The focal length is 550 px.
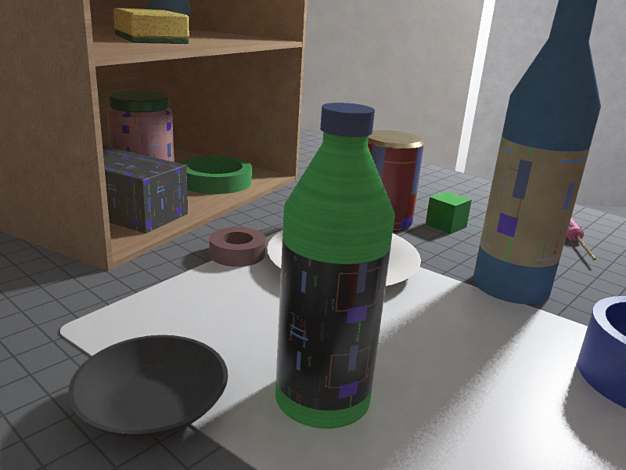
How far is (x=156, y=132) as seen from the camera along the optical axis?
70.6 centimetres

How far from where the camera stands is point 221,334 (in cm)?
45.2

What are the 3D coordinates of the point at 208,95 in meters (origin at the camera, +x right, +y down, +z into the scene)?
(-0.163, -0.216, 0.863)

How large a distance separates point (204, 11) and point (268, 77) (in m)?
0.140

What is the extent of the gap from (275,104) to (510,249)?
0.431 meters

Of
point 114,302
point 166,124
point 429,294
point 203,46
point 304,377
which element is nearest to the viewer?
point 304,377

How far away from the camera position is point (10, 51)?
0.504 metres

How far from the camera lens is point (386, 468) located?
0.334 meters

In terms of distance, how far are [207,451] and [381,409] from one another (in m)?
0.120

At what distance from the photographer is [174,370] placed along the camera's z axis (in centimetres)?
39.7

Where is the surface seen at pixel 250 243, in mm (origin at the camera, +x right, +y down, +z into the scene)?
(-65, 8, 573)

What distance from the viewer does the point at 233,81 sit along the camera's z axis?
32.76 inches

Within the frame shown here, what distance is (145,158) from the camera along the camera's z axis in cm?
65.8

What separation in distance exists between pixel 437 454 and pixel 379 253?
13.5 centimetres

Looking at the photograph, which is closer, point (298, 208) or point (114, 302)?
point (298, 208)

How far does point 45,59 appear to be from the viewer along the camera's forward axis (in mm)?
486

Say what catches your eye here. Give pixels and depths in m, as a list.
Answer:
- bottle (333, 276): 0.317 m
- bowl (148, 385): 0.383 m
- jar (141, 123): 0.692 m

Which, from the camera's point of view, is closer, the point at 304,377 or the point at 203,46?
the point at 304,377
